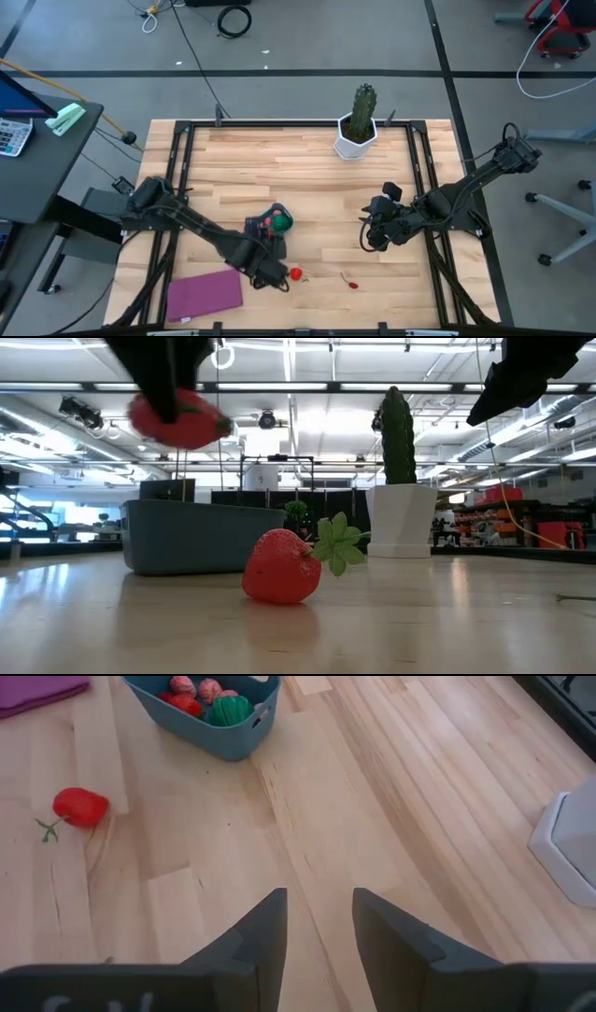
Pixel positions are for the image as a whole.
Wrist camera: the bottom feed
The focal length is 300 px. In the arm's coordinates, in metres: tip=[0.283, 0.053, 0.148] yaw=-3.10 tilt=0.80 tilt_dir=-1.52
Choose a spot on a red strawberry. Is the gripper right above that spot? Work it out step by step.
Red strawberry: pixel (79, 807)
Going straight down, the gripper lands at: (310, 951)
Offset right in the picture: about -0.216 m
Offset up in the picture: about 0.123 m
Picture right, in the arm's axes = (cos(yaw), sin(yaw)) = (cos(-3.10), sin(-3.10)) = (-0.999, -0.042)
Picture up, in the arm's axes = (-sin(yaw), cos(yaw)) = (0.042, -0.999)
Move = offset right * picture right + offset up * picture up = -0.216 * (-0.999, -0.042) + 0.123 * (0.042, -0.999) = (0.221, -0.114) m
Goal = tip + move = (0.283, 0.053) + (0.221, -0.114) = (0.504, -0.061) m
Distance to move = sqrt(0.221^2 + (-0.114)^2) = 0.249 m
Lined up (within 0.02 m)? 0.249 >= 0.02, so no
